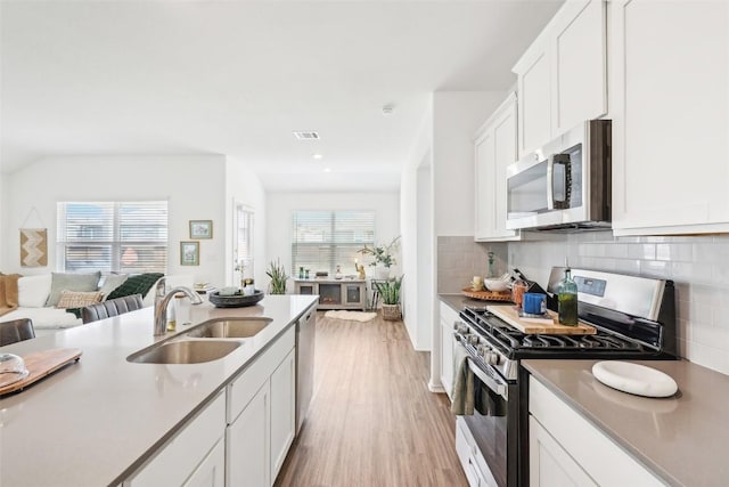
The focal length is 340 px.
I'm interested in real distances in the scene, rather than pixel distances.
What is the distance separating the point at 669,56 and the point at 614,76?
0.22 m

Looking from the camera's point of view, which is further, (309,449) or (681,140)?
(309,449)

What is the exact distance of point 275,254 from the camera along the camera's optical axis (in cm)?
711

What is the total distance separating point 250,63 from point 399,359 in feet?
10.5

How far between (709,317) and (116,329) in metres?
2.50

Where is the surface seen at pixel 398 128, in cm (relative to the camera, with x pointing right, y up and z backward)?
(39, 133, -386)

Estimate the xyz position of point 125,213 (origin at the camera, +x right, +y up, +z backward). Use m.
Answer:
(-3.60, 0.45, -5.05)

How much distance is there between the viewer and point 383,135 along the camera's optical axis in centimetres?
410

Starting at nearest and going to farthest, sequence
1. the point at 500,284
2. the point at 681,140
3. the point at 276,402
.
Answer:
the point at 681,140 < the point at 276,402 < the point at 500,284

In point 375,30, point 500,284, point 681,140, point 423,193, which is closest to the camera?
point 681,140

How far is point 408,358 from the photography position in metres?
3.81

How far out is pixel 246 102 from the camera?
3.17m

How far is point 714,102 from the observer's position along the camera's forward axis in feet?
2.83

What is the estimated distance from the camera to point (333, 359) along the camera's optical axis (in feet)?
12.4

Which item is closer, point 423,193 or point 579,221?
point 579,221

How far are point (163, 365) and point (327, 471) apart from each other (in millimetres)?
1246

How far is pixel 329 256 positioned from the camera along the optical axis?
7109 millimetres

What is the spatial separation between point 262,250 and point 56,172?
10.9 ft

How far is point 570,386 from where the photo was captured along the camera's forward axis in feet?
3.35

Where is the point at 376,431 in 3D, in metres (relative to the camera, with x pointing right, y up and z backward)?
(0.08, -1.30, -2.32)

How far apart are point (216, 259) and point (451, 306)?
3773 millimetres

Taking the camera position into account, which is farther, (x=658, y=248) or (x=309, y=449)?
(x=309, y=449)

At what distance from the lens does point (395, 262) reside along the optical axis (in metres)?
6.77
